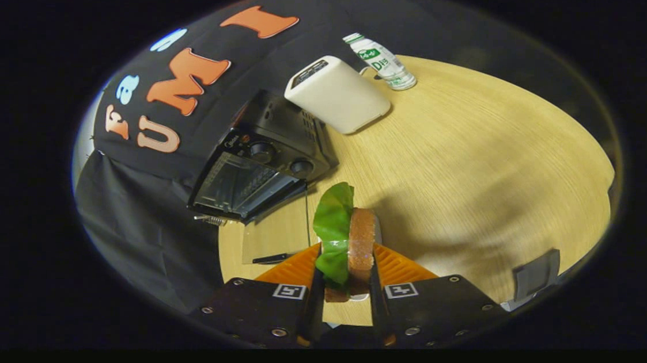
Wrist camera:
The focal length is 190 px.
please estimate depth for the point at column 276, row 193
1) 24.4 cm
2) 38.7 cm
2
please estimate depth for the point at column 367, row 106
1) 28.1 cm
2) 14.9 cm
1
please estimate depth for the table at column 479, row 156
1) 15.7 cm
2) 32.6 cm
1
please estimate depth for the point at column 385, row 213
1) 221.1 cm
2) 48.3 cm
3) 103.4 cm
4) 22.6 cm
4
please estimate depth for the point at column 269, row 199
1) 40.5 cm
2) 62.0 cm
1
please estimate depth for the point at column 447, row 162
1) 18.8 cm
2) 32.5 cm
1
